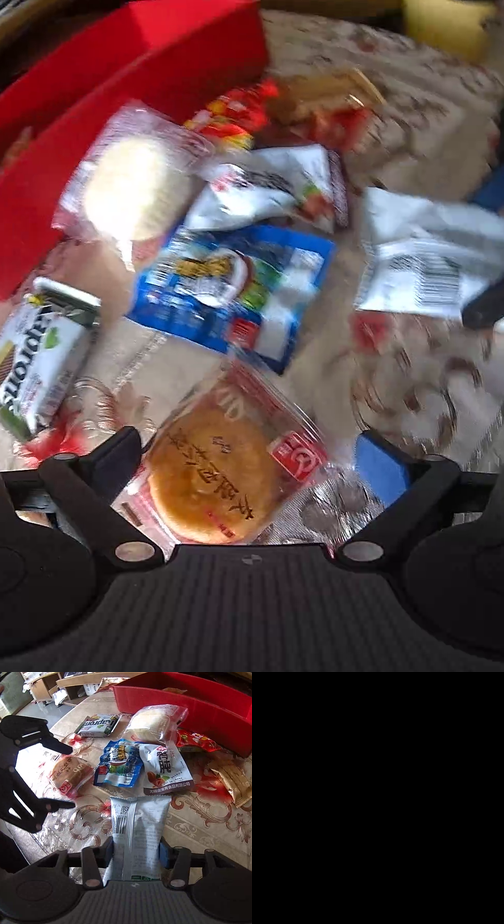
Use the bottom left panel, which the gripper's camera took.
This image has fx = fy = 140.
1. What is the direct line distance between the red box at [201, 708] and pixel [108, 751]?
approx. 6.5 inches
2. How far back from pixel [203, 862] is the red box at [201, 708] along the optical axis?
approx. 3.7 inches
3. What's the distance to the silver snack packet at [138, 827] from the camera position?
approx. 5.3 inches
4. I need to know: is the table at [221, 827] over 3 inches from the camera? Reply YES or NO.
YES
